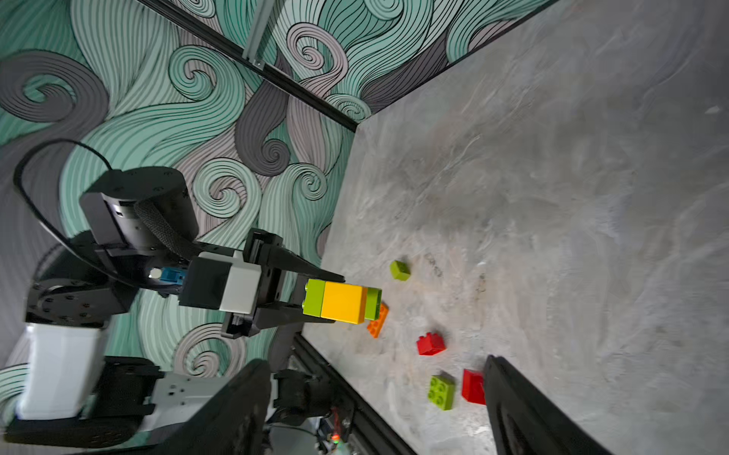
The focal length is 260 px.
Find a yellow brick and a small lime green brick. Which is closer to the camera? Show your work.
Yellow brick: pixel (345, 297), depth: about 24.5 cm
Small lime green brick: pixel (441, 391), depth: about 37.0 cm
Comparison: 24.5 < 37.0
Closer: yellow brick
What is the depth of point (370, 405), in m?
0.500
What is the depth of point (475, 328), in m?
0.369
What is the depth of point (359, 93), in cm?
80.8
